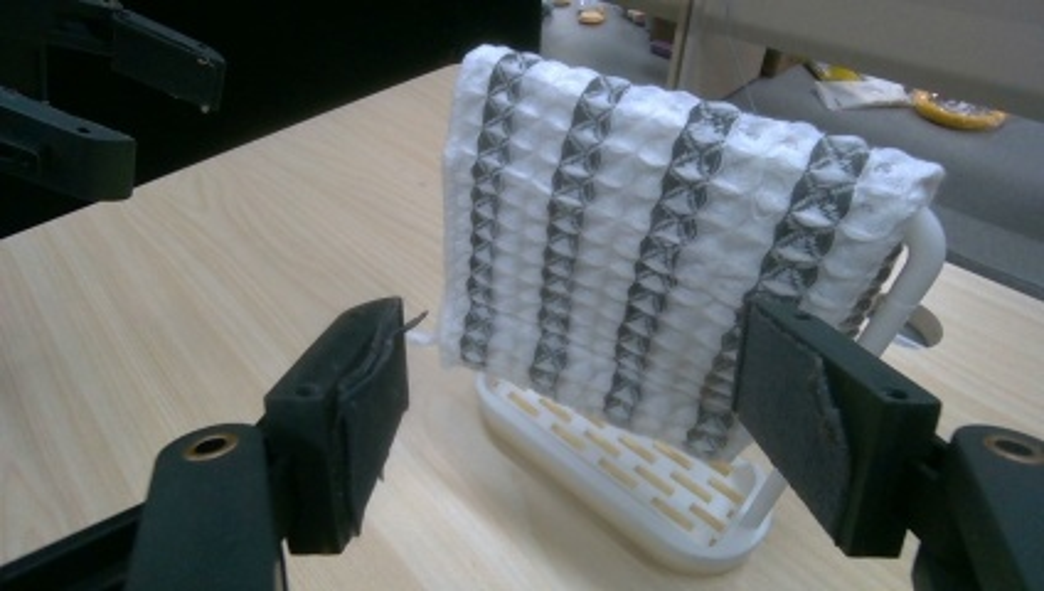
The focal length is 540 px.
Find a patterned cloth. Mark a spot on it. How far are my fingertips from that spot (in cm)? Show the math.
Where the fingertips would meet: pixel (563, 326), depth ≈ 11.2 cm
Patterned cloth: pixel (646, 203), depth ≈ 15.8 cm
Ahead = object depth - fingertip depth = 15.8 - 11.2 = 4.6 cm
Right of the fingertips ≈ 2.8 cm
Down from the fingertips ≈ -3.4 cm
Straight-line distance = sqrt(ahead^2 + right^2 + down^2) = sqrt(4.6^2 + 2.8^2 + (-3.4)^2) = 6.4 cm
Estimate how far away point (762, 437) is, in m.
0.094
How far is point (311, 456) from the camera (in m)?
0.068
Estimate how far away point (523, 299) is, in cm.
21.2
